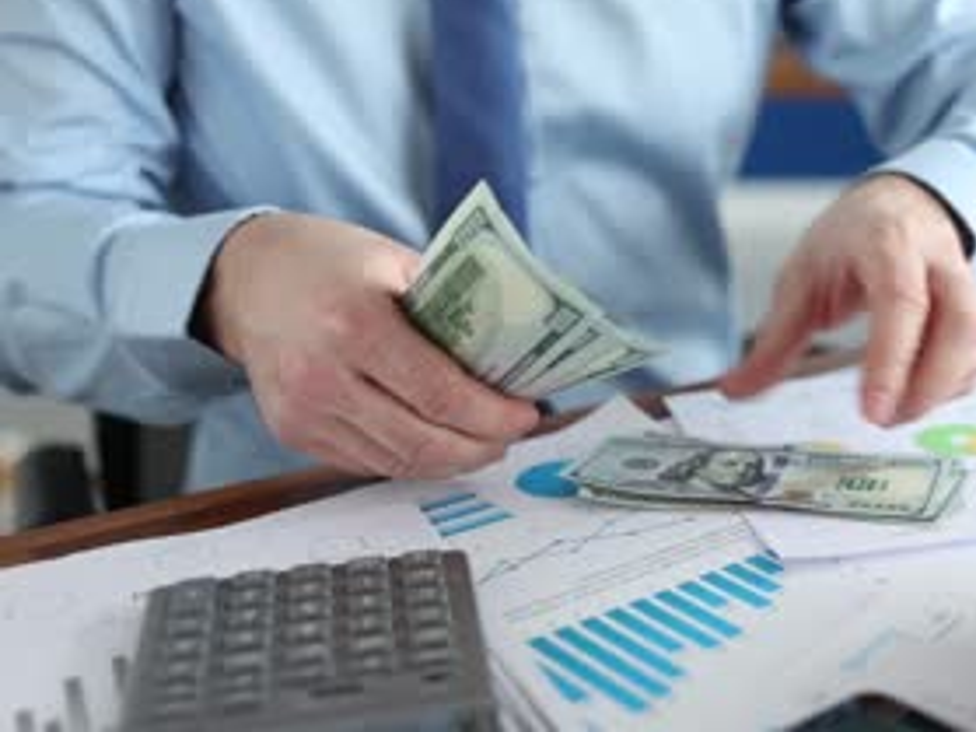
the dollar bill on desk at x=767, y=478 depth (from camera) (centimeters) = 100.2
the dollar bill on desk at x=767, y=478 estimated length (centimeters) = 16.4
